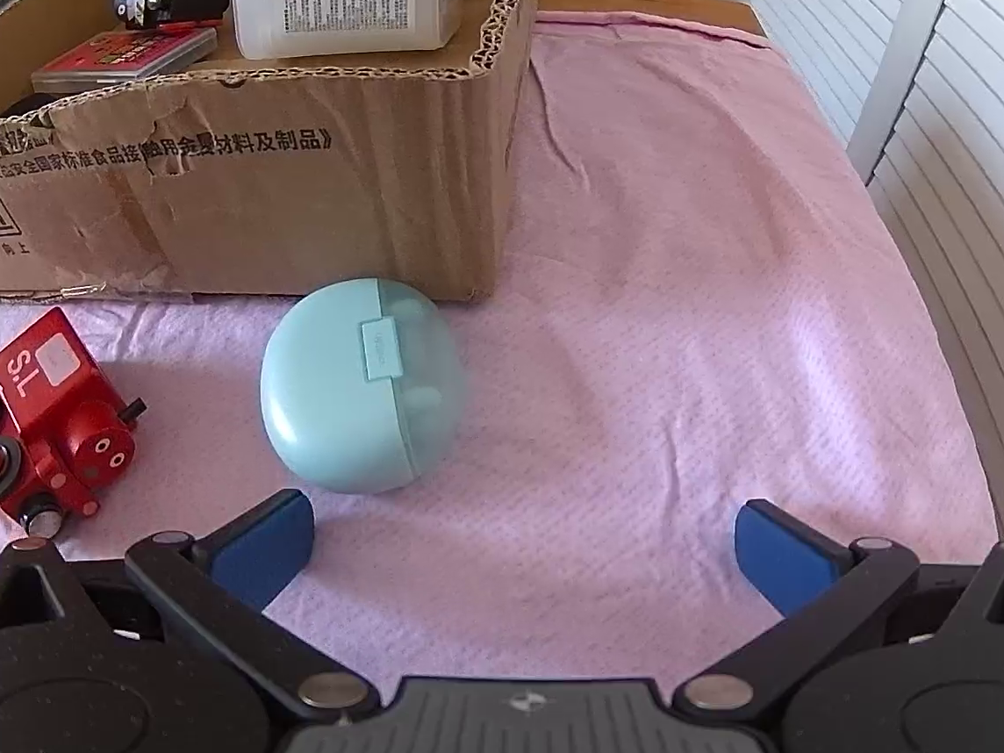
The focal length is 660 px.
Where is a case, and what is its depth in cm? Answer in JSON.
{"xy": [362, 398], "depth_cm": 14.5}
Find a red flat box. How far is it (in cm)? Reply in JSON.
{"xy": [120, 56], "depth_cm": 23.3}
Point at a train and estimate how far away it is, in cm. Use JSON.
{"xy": [46, 442], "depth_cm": 13.1}
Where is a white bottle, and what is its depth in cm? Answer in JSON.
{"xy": [348, 3], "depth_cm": 21.2}
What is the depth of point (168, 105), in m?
0.128
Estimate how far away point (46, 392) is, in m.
0.136
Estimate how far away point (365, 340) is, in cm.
15.4
